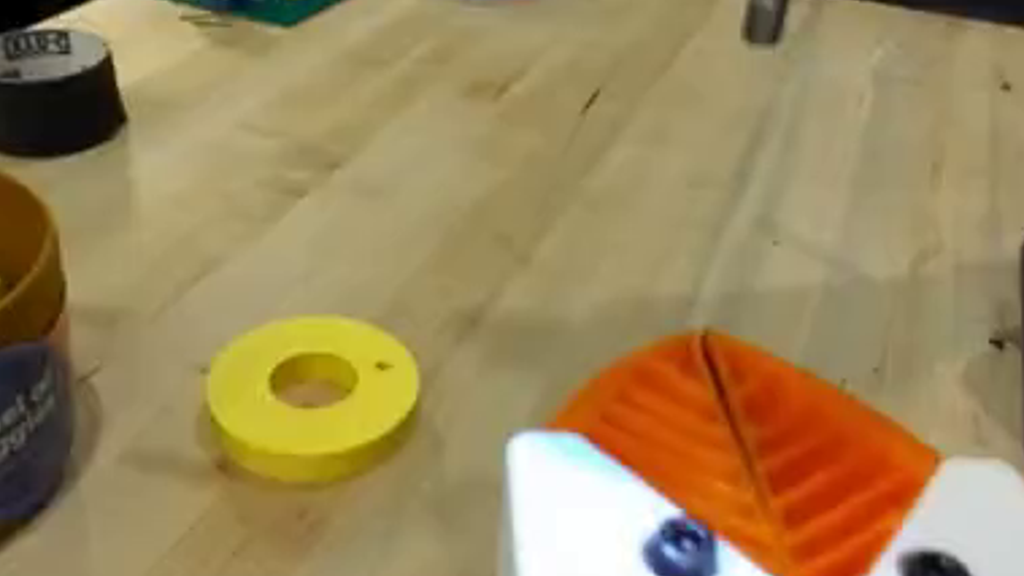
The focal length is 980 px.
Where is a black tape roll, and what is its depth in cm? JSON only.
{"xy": [41, 71], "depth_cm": 58.7}
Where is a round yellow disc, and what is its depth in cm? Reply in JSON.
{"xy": [303, 439], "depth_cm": 38.4}
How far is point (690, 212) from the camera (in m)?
0.57
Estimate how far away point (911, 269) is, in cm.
53.2
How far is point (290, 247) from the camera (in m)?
0.52
